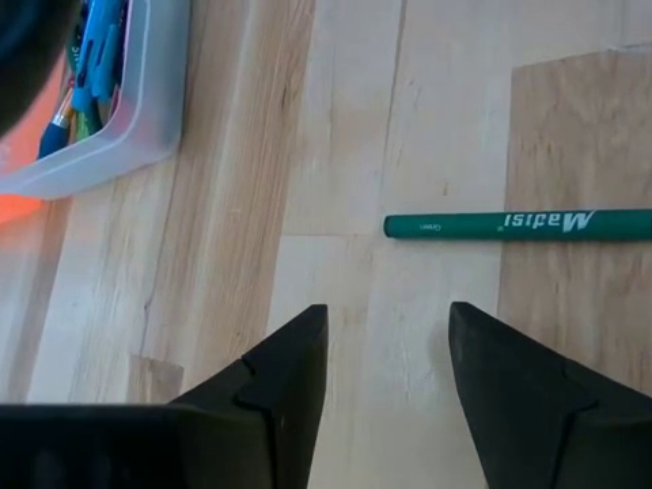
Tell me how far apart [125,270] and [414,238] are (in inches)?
6.50

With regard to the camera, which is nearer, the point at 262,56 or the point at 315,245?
the point at 315,245

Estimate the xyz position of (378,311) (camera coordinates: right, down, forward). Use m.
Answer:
(0.018, 0.023, 0.150)

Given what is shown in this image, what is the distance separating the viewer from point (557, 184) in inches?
4.94

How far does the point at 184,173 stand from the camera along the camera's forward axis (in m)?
0.227

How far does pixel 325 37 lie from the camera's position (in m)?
0.192

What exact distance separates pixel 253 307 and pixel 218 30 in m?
0.153

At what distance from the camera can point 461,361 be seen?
0.308ft

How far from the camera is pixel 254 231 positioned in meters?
0.191

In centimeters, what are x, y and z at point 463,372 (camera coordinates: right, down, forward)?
(3.0, 2.8, 9.3)

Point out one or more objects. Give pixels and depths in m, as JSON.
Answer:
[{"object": "green marker", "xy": [552, 224], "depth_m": 0.117}]

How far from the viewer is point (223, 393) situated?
6.4cm

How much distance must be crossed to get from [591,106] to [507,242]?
0.047 metres

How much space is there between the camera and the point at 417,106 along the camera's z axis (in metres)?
0.158

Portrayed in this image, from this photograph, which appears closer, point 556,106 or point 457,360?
point 457,360

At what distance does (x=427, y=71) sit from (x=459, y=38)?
0.015 metres

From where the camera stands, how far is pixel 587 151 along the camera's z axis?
123mm

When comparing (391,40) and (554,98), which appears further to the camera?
(391,40)
